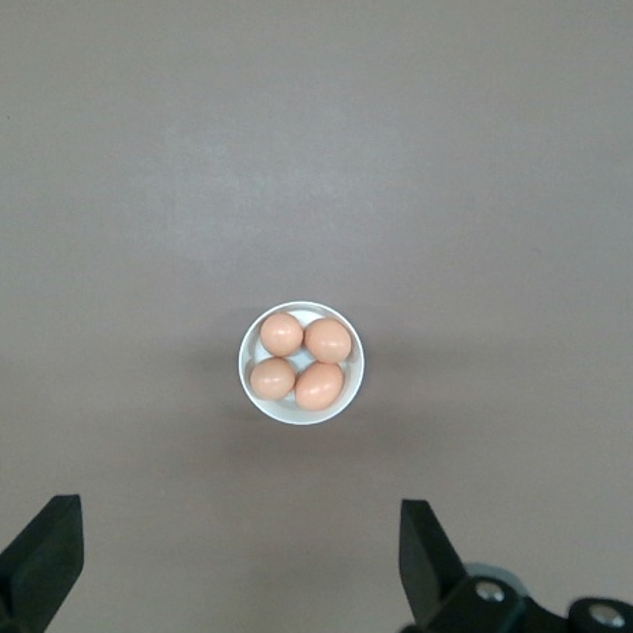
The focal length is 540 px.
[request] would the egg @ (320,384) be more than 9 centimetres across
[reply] No
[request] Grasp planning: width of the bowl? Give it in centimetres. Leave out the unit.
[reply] 12.1
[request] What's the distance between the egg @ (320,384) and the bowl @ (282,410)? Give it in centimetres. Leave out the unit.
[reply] 4.7
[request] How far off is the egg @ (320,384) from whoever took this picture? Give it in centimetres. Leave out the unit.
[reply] 52.1
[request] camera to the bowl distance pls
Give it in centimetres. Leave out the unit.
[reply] 53.4
